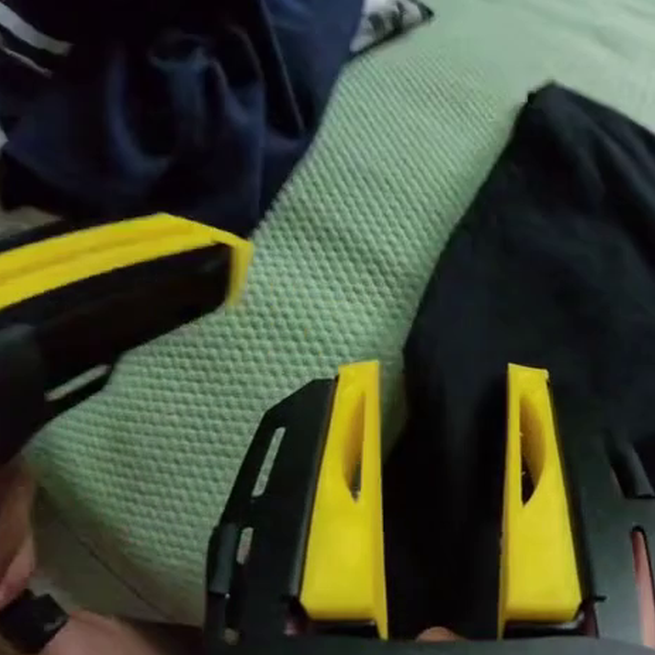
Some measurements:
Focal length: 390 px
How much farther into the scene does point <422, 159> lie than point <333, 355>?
Point <422, 159> is farther by 42 mm.
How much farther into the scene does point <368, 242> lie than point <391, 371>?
Point <368, 242> is farther by 35 mm.
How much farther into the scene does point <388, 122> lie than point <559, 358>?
Point <388, 122> is farther by 93 mm.
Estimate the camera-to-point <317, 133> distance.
It's about 268 mm away.
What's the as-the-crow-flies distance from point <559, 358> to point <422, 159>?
Close to 162 mm.
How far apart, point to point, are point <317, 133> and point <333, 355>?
About 161 mm apart.
